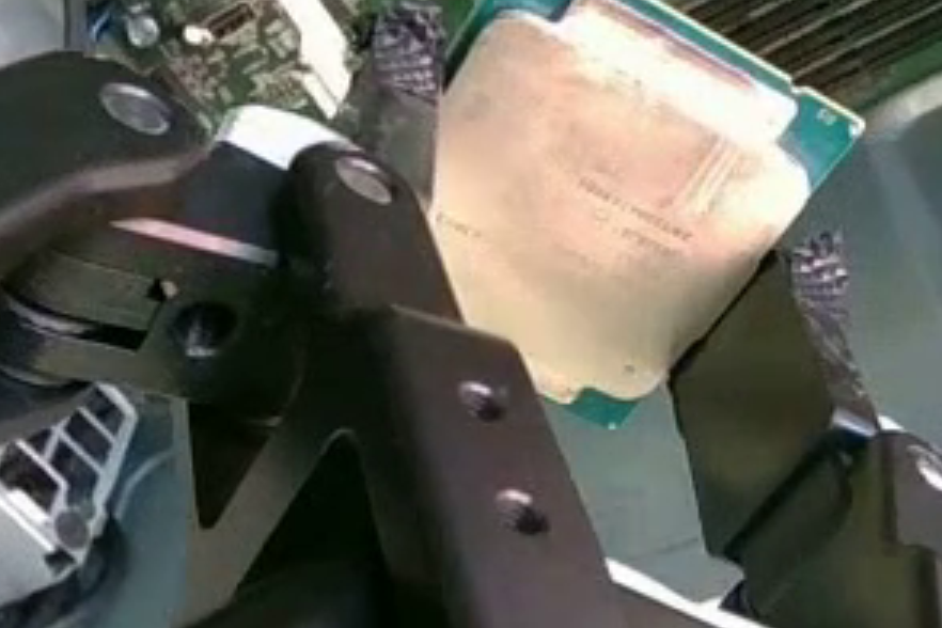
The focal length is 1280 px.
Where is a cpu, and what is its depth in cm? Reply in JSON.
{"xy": [623, 193], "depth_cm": 14.2}
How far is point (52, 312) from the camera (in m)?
0.099
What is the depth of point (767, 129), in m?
0.140
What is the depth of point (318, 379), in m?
0.093
